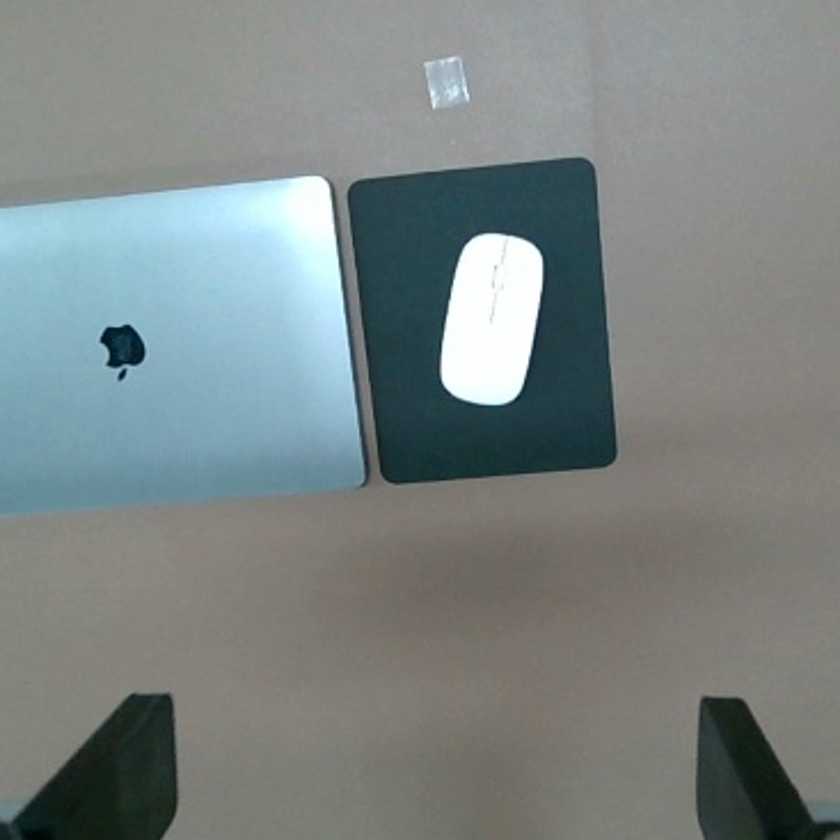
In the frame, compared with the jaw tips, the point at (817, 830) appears lower.
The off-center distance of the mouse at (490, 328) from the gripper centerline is 0.007 metres right.
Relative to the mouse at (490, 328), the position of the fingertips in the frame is lower.
